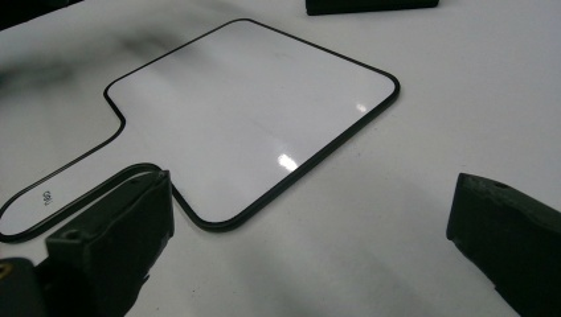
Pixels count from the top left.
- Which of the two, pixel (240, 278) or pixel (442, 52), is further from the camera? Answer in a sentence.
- Pixel (442, 52) is farther.
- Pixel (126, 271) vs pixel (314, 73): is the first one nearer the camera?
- Yes
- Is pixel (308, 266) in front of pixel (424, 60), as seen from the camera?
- Yes
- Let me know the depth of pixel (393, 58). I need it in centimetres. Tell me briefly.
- 22.1 cm.
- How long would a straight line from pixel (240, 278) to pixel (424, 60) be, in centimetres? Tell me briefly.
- Approximately 19.8 cm.
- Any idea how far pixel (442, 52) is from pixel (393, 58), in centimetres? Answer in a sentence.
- That's roughly 3.6 cm.
